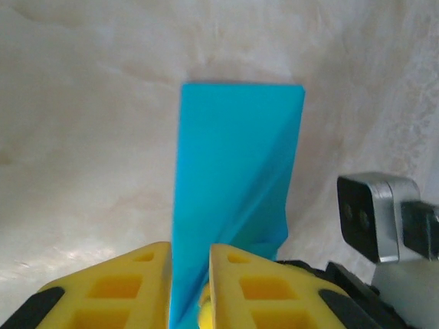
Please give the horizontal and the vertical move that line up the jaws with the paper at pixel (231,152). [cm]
2.1 centimetres right / 0.0 centimetres up

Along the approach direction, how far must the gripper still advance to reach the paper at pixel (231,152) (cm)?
7.2 centimetres

